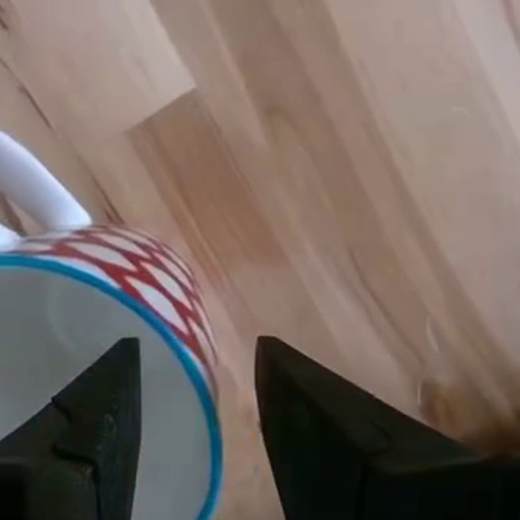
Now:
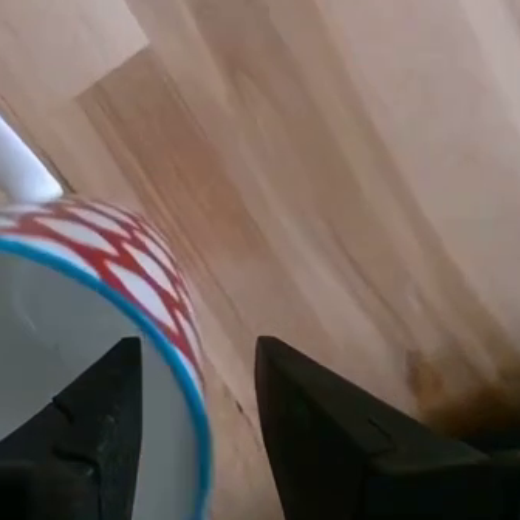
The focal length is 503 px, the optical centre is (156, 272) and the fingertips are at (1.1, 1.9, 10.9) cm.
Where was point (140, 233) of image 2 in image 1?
[159, 253]
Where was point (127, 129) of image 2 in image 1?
[170, 159]
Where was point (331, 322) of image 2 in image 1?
[349, 346]
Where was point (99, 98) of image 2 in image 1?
[147, 132]
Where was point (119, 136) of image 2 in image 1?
[162, 166]
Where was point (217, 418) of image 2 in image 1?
[237, 432]
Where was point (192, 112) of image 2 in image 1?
[230, 148]
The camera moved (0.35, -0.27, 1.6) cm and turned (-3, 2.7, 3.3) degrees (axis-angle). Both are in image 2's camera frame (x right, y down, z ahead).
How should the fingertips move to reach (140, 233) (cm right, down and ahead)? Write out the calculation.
Match in image 1: (159, 253)
Lens distortion: small
Without the rotation = (159, 253) rotated by (3, -2.7, -3.3) degrees = (133, 227)
Parallax in x = 133 − 140 = -7 px, too small to triangulate
Depth ≈ 14.8 cm
Right of the camera = (x − centre x) × depth ÷ focal length = (140 − 156) × 14.8 ÷ 503 = -0.5 cm
Down from the camera = (y − centre y) × depth ÷ focal length = (233 − 272) × 14.8 ÷ 503 = -1.1 cm
From the fingertips = (right, down, depth) − fingertips = (-0.5, -1.1, 14.8) − (1.1, 1.9, 10.9) = (-1.6, -3.0, 3.9) cm
If I closed now, would that point be between the fingertips? no
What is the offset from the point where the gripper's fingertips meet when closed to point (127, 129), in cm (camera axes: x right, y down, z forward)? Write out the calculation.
Match in image 1: (170, 159)
Lens distortion: small
Without the rotation = (170, 159) rotated by (3, -2.7, -3.3) degrees = (139, 131)
Parallax in x = 139 − 127 = 12 px
Pixels from centre = 139 − 156 = -17 px
Depth = (focal length × move right − pixels from centre × move ahead) ÷ parallax = (503 × 0.35 − (-17) × 1.6) ÷ 12 = (176.05 − (-27.2)) ÷ 12 = 203.25 ÷ 12 = 16.9 cm
Right of the camera = (x − centre x) × depth ÷ focal length = (127 − 156) × 16.9 ÷ 503 = -1.0 cm
Down from the camera = (y − centre y) × depth ÷ focal length = (129 − 272) × 16.9 ÷ 503 = -4.8 cm
From the fingertips = (right, down, depth) − fingertips = (-1.0, -4.8, 16.9) − (1.1, 1.9, 10.9) = (-2.1, -6.7, 6.0) cm
If I closed now, would that point be between the fingertips? no
